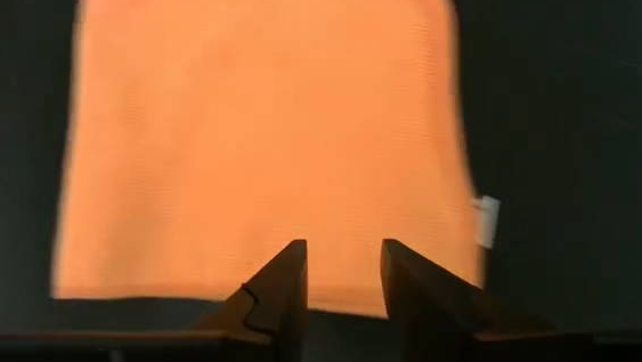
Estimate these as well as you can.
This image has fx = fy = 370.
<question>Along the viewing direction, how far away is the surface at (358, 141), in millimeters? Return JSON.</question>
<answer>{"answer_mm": 184}</answer>
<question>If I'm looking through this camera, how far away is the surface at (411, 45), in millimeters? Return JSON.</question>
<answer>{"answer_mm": 190}</answer>
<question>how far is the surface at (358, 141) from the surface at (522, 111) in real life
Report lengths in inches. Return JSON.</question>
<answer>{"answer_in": 3.1}</answer>
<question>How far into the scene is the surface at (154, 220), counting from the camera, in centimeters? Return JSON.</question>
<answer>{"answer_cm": 18.9}</answer>
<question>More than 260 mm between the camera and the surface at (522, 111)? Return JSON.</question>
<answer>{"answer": false}</answer>
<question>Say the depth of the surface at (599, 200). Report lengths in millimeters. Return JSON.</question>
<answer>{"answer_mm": 169}</answer>
